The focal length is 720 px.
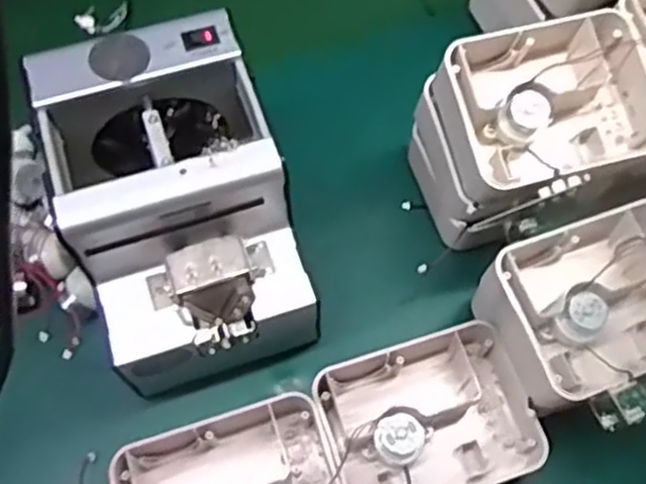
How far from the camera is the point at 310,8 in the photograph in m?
0.710

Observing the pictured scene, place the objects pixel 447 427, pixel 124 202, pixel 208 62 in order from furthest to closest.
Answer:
pixel 447 427 → pixel 208 62 → pixel 124 202

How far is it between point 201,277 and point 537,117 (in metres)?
0.227

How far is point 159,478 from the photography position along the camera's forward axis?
1.517 ft

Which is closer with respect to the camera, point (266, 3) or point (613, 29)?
point (613, 29)

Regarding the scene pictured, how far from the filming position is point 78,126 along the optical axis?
445mm

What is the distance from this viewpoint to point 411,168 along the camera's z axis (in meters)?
0.554

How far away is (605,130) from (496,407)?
0.652 feet

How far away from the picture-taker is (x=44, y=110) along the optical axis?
419 mm

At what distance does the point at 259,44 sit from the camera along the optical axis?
71.1 centimetres

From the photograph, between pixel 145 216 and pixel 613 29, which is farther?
pixel 613 29

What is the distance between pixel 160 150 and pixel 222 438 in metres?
0.190

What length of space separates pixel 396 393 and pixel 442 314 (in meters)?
0.069

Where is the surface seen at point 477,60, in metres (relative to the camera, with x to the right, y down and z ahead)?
(0.099, -0.116, 0.459)

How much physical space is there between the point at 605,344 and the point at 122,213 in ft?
1.009

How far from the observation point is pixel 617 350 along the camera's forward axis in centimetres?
45.5

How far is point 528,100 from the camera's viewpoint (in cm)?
44.2

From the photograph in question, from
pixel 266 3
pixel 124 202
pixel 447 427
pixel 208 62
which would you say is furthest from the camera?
pixel 266 3

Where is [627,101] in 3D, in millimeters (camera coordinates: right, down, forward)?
(202, -93, 473)

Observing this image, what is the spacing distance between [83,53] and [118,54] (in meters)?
0.019

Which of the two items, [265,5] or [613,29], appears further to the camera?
[265,5]

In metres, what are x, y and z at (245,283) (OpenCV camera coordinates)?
(-0.045, 0.024, 0.424)

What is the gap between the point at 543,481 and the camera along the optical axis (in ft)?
1.527
